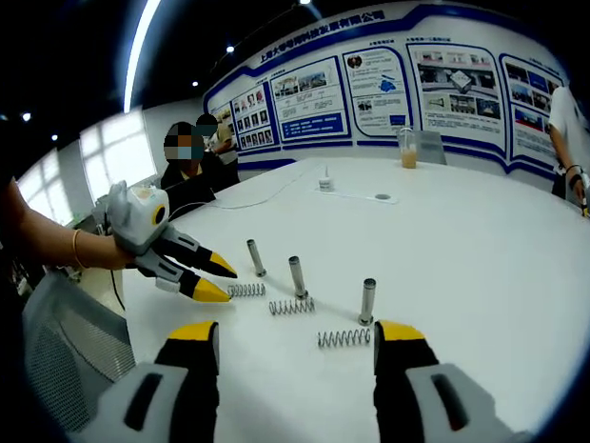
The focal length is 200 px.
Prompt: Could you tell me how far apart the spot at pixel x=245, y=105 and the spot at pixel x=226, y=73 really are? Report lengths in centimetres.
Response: Approx. 96.8 cm.

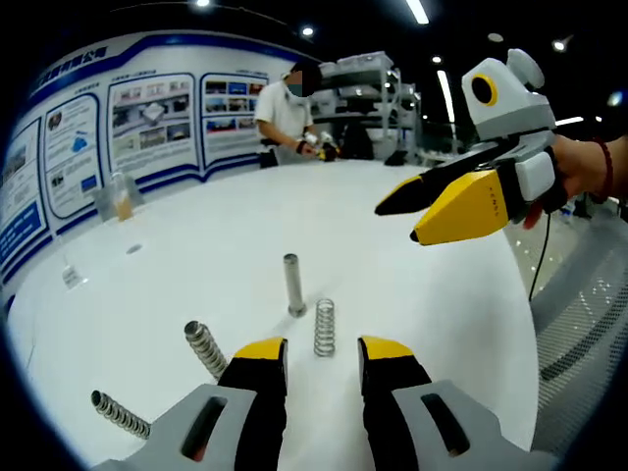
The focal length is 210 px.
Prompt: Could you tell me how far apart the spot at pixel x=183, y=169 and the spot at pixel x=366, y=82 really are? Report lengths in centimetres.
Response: Approx. 241.2 cm.

